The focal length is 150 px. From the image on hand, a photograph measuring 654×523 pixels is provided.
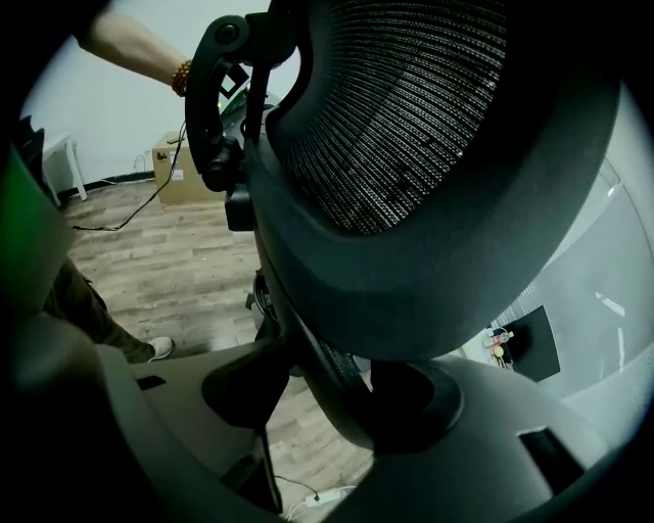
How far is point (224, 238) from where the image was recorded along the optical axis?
3.811ft

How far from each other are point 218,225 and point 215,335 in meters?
0.943

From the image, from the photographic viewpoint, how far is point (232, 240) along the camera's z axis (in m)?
1.190

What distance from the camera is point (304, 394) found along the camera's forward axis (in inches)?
31.49

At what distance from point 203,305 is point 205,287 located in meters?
0.133

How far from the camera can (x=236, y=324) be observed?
2.849 feet

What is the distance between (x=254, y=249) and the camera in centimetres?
124.5

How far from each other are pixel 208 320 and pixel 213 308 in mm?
79

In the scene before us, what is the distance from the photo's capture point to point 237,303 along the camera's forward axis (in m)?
0.944

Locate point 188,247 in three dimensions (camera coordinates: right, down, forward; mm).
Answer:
(-1103, -112, 961)

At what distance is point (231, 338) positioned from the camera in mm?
807

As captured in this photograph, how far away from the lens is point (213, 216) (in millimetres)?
1222

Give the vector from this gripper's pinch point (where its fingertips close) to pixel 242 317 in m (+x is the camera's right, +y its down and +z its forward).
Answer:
(-0.566, 0.314, 0.806)

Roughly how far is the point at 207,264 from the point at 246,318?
0.510m

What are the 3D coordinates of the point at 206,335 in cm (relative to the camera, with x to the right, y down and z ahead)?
(-74.3, 44.9, 74.0)

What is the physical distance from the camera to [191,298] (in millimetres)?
802

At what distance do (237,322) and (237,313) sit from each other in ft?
0.205

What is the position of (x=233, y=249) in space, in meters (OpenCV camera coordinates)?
(-0.787, -0.100, 1.150)

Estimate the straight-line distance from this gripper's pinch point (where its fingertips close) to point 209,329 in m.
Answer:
1.052

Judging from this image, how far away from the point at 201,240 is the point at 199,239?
0.069 feet
